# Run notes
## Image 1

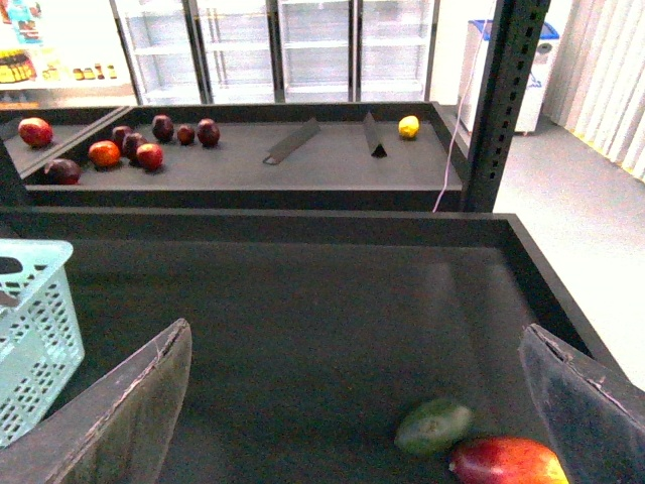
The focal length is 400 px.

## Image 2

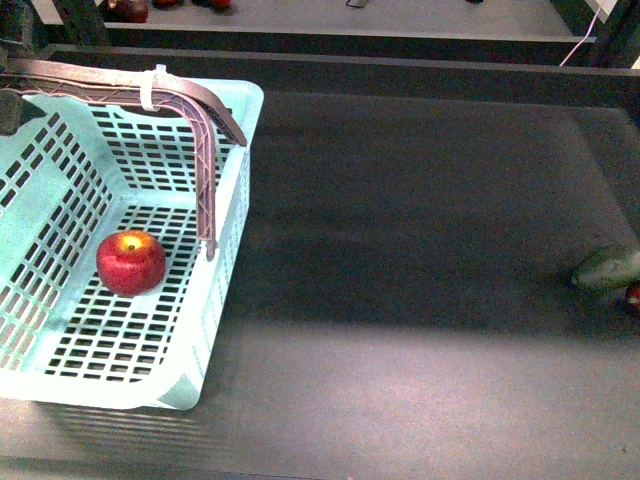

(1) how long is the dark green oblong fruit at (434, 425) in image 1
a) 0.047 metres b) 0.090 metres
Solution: b
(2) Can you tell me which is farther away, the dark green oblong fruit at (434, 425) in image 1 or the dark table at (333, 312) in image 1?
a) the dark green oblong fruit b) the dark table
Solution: b
